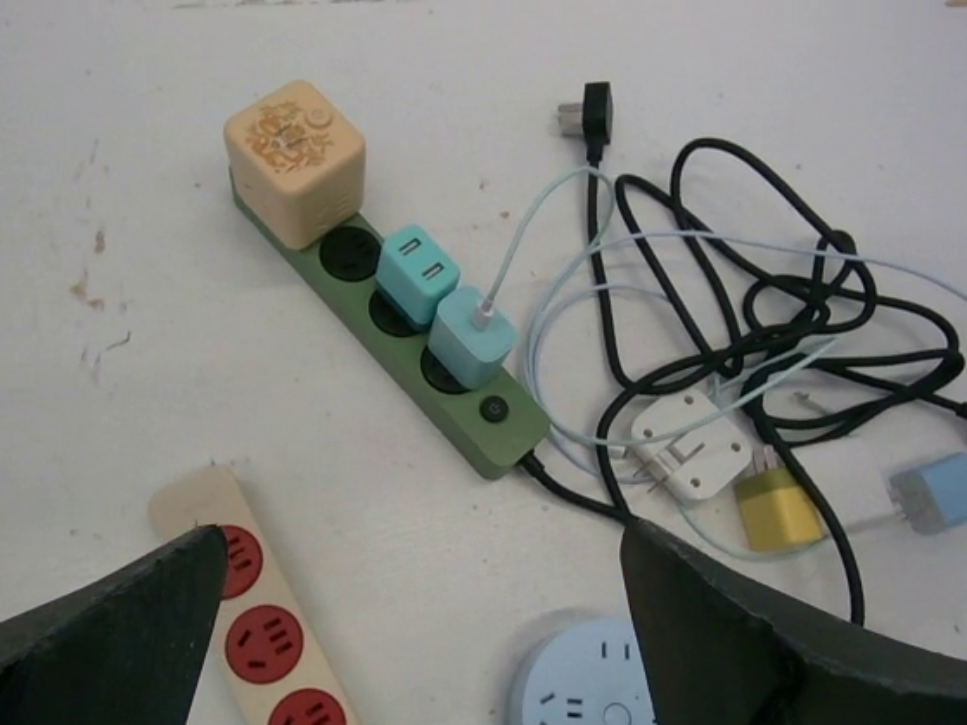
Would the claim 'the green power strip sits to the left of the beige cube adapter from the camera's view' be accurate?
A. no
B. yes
A
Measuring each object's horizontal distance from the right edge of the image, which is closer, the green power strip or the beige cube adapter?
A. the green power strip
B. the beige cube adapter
A
